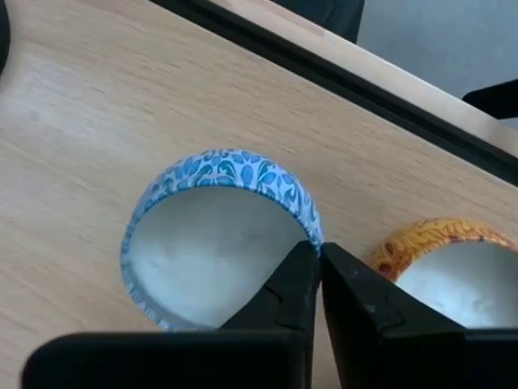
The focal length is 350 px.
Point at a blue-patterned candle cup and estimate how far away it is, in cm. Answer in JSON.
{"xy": [226, 212], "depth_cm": 10.7}
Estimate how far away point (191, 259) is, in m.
0.11
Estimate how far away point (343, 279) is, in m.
0.08
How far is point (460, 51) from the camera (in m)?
0.76
